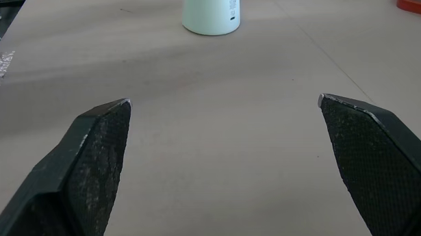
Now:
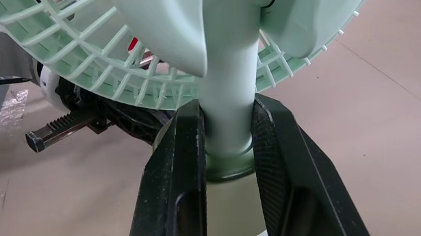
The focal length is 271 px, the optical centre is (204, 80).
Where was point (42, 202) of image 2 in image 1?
[7, 157]
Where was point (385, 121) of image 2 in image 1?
hidden
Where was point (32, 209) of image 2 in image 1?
out of view
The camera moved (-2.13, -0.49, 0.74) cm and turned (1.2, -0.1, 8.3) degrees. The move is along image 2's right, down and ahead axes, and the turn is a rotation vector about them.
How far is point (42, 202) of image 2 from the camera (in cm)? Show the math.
In image 1: (7, 157)
Lens distortion: small
Corrected for the turn = (7, 157) rotated by (-1.2, 0.1, -8.3) degrees = (20, 191)
Parallax in x = 20 - 42 = -22 px
Pixels from centre = 20 - 204 = -184 px
Depth = (focal length × move right - pixels from centre × move ahead) / parallax = (271 × (-2.13) - (-184) × 0.74) / (-22) = (-577.23 - (-136.16)) / (-22) = -441.07 / (-22) = 20.0 cm
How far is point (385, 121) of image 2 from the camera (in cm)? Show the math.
In image 1: hidden, so can't triangulate
Depth by eye ≈ 22.6 cm
